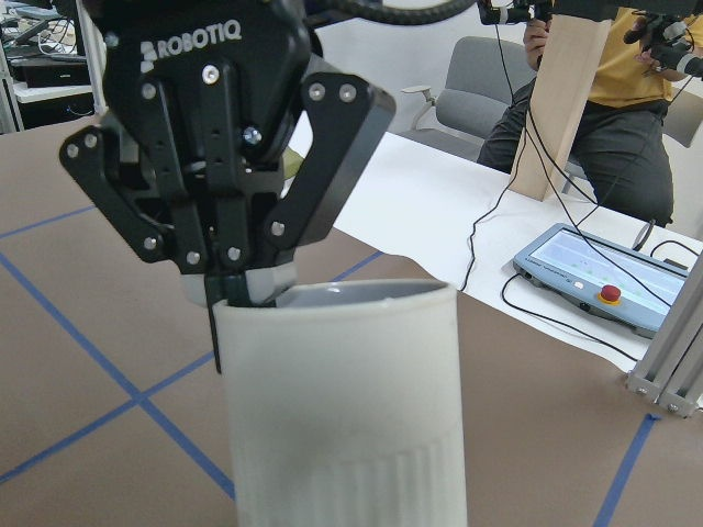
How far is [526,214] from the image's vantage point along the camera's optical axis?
3.773 feet

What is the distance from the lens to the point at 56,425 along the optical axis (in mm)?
473

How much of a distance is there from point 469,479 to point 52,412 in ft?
1.31

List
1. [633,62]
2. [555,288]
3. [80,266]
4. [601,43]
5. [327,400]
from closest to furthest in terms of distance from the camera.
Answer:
[327,400] < [80,266] < [555,288] < [601,43] < [633,62]

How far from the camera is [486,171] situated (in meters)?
1.34

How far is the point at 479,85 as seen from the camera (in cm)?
241.8

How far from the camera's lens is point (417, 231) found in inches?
41.33

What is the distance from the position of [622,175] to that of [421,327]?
4.569 feet

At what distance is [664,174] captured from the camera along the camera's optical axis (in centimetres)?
131.7

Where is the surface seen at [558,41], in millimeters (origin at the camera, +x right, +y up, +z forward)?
(428, 460, 1055)

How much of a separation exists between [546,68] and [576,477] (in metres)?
0.90

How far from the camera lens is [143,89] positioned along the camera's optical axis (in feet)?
0.58

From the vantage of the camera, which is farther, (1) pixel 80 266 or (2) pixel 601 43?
(2) pixel 601 43

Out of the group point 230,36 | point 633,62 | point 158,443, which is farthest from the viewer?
point 633,62

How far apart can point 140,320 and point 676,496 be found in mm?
584

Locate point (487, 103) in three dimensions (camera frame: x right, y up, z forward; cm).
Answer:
(63.3, 74.6, 239.5)

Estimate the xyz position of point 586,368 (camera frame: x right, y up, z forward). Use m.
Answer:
(0.272, -0.124, 0.592)

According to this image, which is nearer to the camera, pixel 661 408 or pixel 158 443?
pixel 158 443

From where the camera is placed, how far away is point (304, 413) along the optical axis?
14.6 centimetres

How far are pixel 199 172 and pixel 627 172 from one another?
140.4cm

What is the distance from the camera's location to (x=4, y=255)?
0.69 meters

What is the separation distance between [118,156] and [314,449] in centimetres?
13.2

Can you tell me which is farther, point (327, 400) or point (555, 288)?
point (555, 288)
